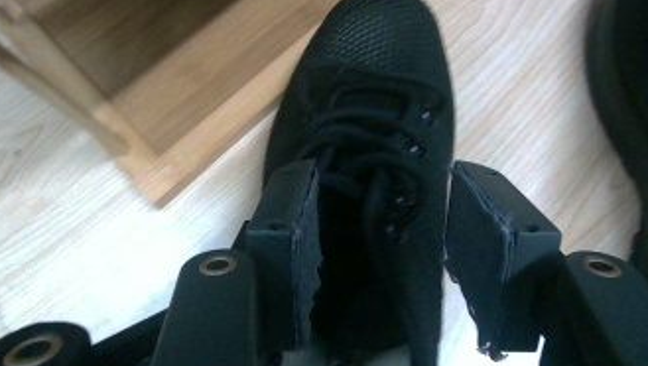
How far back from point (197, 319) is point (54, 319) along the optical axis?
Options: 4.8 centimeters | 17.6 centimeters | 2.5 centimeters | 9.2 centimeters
17.6 centimeters
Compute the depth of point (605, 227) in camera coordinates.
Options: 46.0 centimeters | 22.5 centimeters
22.5 centimeters
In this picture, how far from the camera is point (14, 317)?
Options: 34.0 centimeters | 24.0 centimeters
24.0 centimeters
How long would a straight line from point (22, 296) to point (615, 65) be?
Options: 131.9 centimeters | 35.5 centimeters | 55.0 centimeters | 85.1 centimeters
35.5 centimeters
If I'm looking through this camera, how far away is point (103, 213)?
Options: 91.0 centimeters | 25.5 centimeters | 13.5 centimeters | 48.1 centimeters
25.5 centimeters
